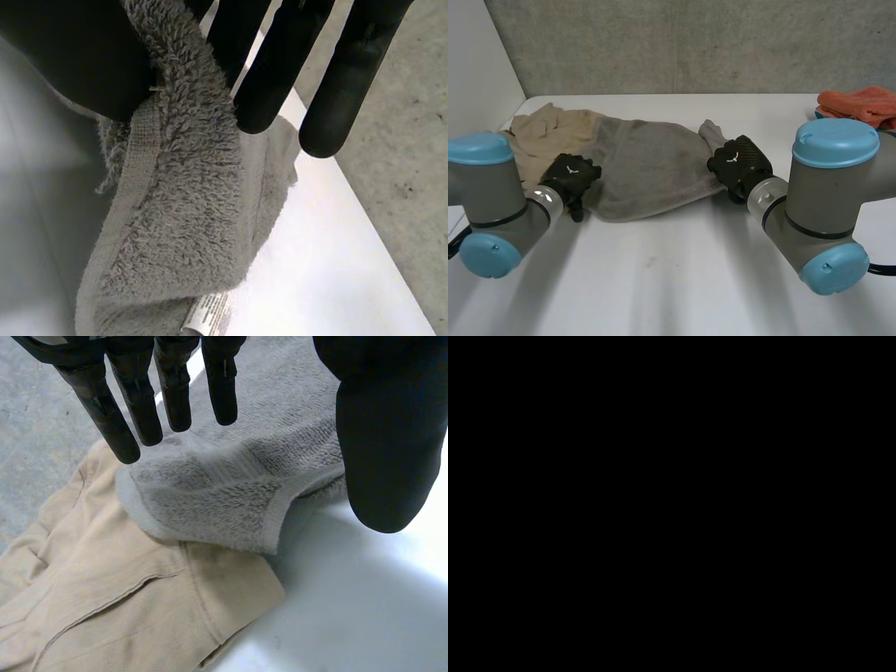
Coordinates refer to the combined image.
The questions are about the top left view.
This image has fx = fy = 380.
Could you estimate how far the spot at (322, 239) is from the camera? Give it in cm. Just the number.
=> 45.5
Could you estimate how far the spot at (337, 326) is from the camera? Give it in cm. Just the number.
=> 37.9
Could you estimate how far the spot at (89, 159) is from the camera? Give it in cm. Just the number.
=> 23.9
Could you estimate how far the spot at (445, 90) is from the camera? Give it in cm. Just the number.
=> 56.6
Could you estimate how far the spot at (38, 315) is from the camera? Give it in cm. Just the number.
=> 18.0
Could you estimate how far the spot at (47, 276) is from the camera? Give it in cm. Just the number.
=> 19.0
